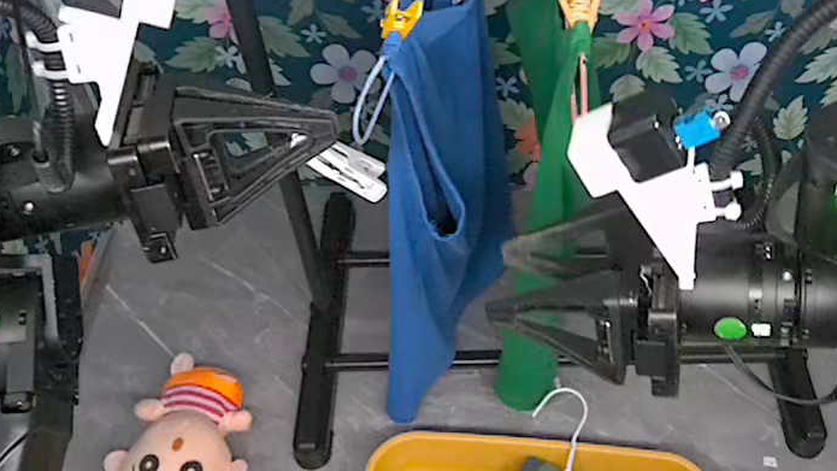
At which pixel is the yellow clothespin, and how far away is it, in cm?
(399, 18), 58.8 cm
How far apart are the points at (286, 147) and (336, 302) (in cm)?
62.4
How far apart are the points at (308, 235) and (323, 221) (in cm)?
21.0
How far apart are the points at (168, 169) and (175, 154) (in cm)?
1.8
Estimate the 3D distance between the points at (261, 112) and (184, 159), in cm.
4.4
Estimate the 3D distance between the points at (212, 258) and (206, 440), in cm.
31.5
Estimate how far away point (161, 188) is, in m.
0.410
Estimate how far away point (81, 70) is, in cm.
41.7
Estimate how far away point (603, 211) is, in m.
0.468
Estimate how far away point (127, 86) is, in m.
0.445
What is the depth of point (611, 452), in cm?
89.6
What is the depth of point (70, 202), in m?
0.428
